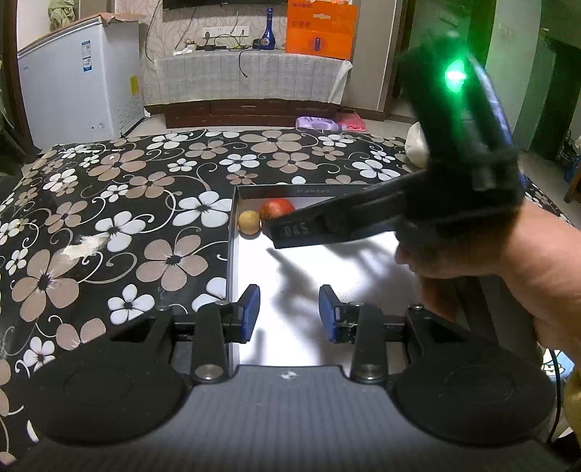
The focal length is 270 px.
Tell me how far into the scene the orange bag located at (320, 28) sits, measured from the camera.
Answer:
Approx. 1.3 m.
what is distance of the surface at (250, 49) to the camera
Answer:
Approx. 1.5 m.
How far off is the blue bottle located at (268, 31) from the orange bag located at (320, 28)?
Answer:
Approx. 0.4 m.
